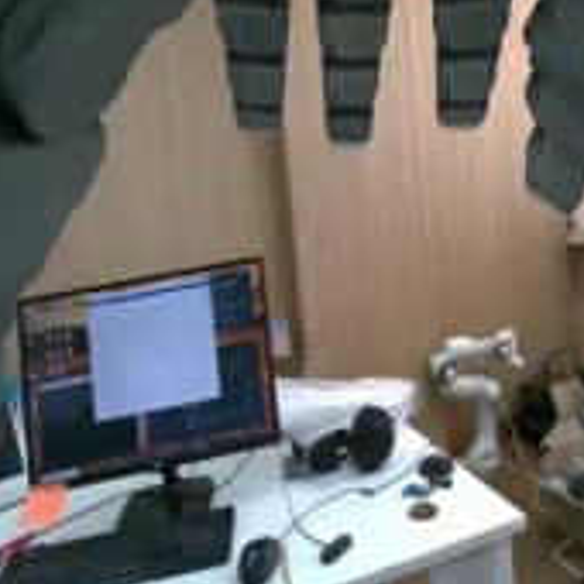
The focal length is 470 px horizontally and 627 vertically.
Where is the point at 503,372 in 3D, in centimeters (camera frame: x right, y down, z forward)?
(138.1, 39.8, 298.2)

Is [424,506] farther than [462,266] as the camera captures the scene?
No

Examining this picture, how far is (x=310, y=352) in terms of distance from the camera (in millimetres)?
2656

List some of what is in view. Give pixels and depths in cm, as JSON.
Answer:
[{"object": "white desk", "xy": [396, 534], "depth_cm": 82.9}, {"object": "monitor", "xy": [149, 372], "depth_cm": 106.2}]

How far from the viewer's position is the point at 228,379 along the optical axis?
1.063 m

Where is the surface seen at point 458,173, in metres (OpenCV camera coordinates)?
(1.036, -0.555, 2.856)

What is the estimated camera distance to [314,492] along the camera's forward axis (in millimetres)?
1014

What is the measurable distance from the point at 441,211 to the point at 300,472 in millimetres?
2052

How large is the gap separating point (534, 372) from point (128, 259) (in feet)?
8.492

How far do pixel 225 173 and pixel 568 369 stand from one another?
8.112 ft

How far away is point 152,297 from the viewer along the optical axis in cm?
107.5

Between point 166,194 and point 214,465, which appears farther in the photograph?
point 166,194

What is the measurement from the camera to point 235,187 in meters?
2.782

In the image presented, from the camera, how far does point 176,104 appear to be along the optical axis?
107.08 inches

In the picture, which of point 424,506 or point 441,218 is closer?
point 424,506

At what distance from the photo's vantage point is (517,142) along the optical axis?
295.9 centimetres

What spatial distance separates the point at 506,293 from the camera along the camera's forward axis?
2.963 metres

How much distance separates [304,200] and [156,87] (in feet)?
3.164
